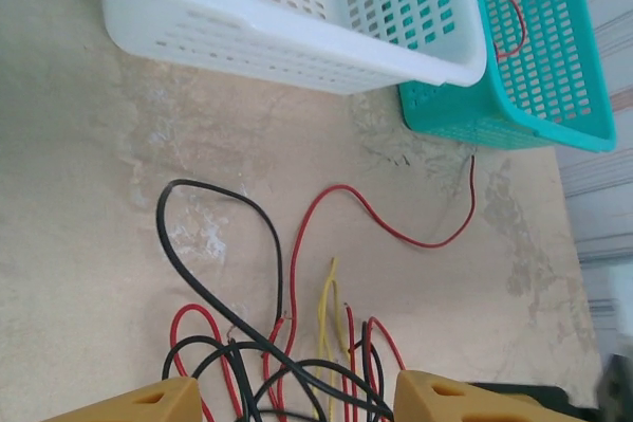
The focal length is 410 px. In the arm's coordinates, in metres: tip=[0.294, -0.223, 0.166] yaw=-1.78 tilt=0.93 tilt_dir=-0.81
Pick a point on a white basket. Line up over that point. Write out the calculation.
White basket: pixel (338, 41)
Spot straight below the gripper: (114, 369)
Offset right in the picture ≈ 0.056 m
Offset up in the picture ≈ 0.152 m
Picture right, in the arm's axes = (cos(yaw), sin(yaw)) = (cos(-1.78), sin(-1.78)) = (-0.208, -0.978)
Picture up, in the arm's axes = (-sin(yaw), cos(yaw)) = (0.978, -0.208)
Move = offset right × picture right + offset up × picture up = 0.056 × (-0.208, -0.978) + 0.152 × (0.978, -0.208) = (0.137, -0.086) m
Target = tip + move = (0.294, -0.223) + (0.137, -0.086) = (0.431, -0.309) m
Distance to move = √(0.137² + (-0.086)²) = 0.162 m
Already lined up (within 0.02 m)? 0.162 ≥ 0.02, so no
